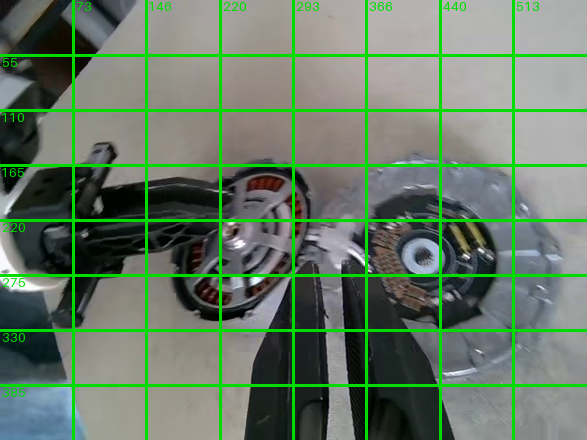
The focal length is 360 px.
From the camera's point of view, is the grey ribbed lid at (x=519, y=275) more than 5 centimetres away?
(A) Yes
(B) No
A
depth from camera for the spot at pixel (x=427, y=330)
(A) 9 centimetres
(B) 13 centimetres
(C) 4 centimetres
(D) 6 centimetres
B
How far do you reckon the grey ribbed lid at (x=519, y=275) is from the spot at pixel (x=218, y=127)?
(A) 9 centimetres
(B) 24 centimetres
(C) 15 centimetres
B
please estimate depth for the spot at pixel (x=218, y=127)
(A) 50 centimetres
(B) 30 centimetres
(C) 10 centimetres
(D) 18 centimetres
B
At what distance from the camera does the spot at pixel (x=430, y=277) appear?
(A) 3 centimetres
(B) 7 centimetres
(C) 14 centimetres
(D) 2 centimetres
C
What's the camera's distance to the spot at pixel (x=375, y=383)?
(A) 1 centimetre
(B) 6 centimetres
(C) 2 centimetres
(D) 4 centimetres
B
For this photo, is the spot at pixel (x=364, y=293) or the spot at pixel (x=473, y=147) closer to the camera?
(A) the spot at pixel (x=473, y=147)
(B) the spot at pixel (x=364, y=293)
B
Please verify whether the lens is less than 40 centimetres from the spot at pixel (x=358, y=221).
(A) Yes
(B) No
A
